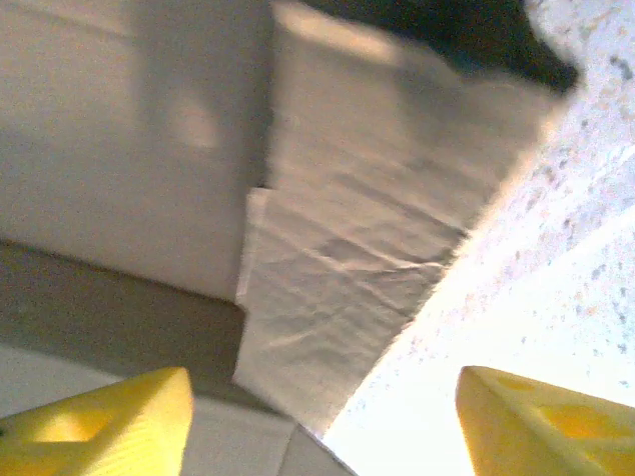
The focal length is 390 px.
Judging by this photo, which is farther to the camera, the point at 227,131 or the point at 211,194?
the point at 211,194

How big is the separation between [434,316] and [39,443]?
5.93 inches

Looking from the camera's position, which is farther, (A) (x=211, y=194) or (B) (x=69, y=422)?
(A) (x=211, y=194)

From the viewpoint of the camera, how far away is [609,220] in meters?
0.125

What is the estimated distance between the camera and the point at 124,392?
7.7 cm

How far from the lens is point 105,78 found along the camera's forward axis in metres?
0.157

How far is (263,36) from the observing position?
12.6 cm

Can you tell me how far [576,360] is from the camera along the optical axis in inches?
6.47

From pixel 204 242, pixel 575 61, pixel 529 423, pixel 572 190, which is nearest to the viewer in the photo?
pixel 529 423

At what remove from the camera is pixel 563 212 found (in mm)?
128

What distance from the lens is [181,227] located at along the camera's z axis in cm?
19.8

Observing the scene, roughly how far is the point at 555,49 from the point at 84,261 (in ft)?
0.878

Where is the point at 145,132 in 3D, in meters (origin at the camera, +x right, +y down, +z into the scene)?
(-0.074, -0.045, 0.167)

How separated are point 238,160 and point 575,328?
15.1cm

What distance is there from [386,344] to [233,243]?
98mm

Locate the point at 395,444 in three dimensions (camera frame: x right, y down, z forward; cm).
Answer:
(5.2, 14.0, 26.1)

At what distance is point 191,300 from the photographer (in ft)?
0.757

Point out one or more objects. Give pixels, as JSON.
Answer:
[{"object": "paper box", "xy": [367, 218]}]
